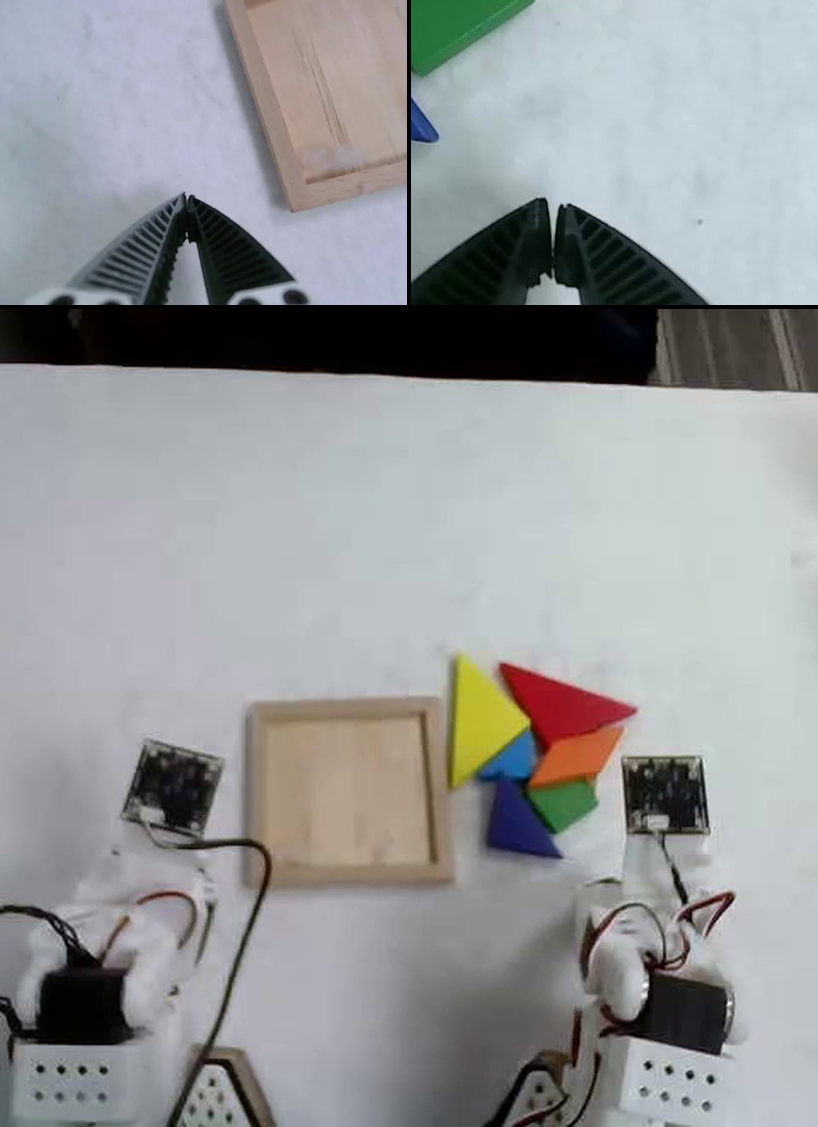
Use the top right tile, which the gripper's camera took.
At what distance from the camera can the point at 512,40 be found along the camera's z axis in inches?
6.04

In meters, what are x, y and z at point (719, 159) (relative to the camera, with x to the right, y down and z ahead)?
(0.031, 0.002, 0.161)

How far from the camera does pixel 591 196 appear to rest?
0.509ft

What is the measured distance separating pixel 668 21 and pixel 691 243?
6.7 centimetres

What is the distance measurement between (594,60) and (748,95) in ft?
0.158

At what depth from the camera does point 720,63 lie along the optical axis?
0.163 metres

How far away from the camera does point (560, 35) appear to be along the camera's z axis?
0.516ft

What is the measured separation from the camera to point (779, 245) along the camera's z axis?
16.1 centimetres

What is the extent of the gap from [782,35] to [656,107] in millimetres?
45

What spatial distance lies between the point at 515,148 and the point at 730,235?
0.069 m

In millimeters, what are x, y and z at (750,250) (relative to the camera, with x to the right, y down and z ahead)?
(40, 29, 160)

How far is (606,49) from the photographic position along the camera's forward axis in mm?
159

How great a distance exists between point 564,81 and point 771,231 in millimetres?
76

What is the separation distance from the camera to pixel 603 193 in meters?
0.156

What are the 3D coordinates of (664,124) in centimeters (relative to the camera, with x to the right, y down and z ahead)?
(1.5, -0.8, 16.0)

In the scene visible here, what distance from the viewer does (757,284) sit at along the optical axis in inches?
6.29

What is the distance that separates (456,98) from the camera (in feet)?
0.498

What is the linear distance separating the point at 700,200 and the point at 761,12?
6.1cm
